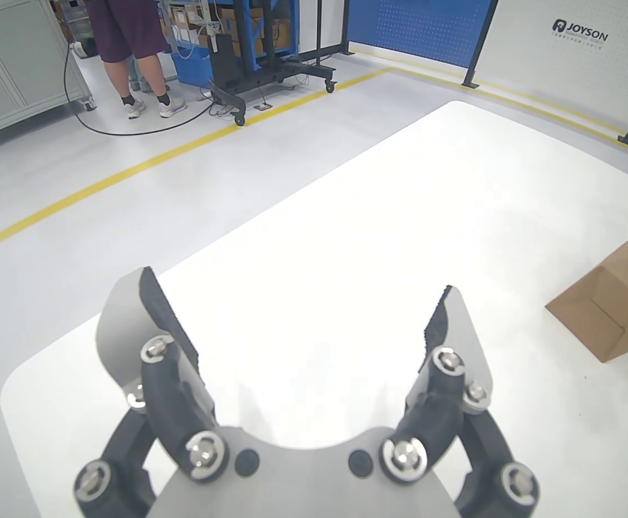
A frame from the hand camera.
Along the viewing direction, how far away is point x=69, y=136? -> Roughly 73.6 in from the viewpoint.
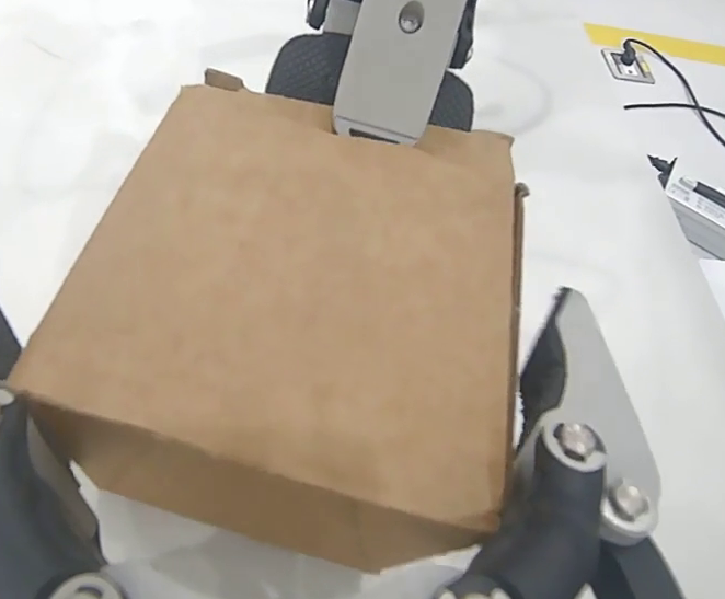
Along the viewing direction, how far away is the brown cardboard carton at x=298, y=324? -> Roughly 3.6 in from the viewpoint.
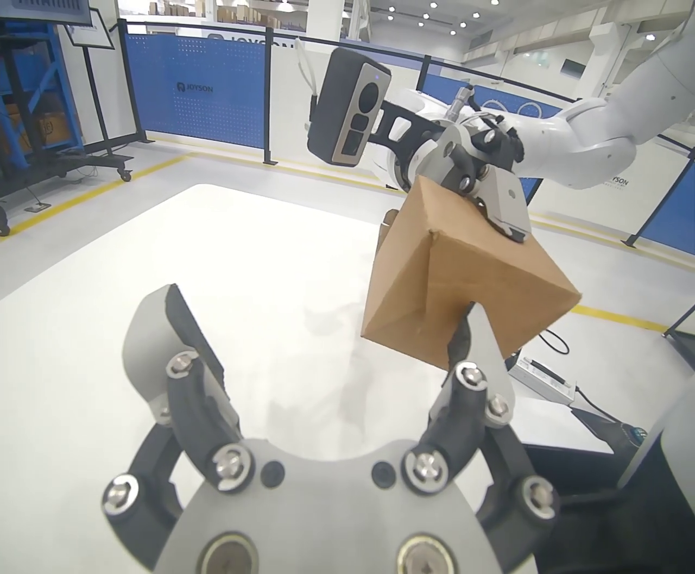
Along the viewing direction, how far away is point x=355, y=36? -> Roughly 152.7 in from the viewpoint.
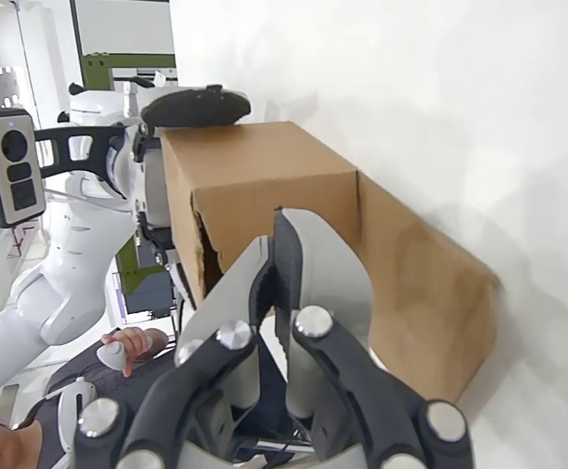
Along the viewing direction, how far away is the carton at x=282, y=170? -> Roughly 6.2 in from the viewpoint.
